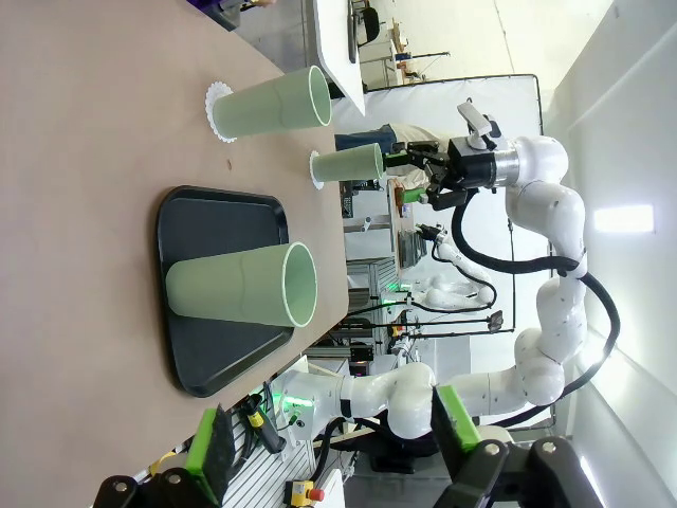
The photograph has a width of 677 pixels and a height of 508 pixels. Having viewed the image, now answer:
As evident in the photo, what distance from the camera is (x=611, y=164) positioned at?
259.9cm

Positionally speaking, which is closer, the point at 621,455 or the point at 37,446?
the point at 37,446

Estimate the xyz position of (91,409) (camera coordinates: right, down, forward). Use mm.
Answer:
(-224, 136, 289)

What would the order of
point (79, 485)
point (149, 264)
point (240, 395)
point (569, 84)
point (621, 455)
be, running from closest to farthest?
point (79, 485), point (149, 264), point (240, 395), point (621, 455), point (569, 84)

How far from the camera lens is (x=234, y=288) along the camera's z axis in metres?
0.37

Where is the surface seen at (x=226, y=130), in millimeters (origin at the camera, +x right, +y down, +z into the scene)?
(-158, -196, 536)

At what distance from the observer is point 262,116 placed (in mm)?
496

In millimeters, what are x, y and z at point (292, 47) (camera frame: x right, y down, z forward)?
(-313, -1658, 2637)

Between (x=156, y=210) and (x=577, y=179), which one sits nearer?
(x=156, y=210)

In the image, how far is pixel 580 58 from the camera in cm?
277.4

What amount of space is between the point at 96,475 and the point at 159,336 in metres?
0.17

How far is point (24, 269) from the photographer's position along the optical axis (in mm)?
235

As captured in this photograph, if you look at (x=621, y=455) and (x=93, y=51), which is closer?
(x=93, y=51)

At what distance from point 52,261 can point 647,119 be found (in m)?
3.25

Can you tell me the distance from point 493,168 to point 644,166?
2656 mm

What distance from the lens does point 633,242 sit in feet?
7.84

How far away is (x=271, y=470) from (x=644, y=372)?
289.6 cm

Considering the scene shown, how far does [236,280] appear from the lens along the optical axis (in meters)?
0.37

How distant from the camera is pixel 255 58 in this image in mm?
647

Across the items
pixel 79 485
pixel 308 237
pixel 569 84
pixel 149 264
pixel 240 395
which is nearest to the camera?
pixel 79 485

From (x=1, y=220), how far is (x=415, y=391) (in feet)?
2.72

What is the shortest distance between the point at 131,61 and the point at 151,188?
0.15 m

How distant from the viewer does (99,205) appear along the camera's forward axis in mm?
320
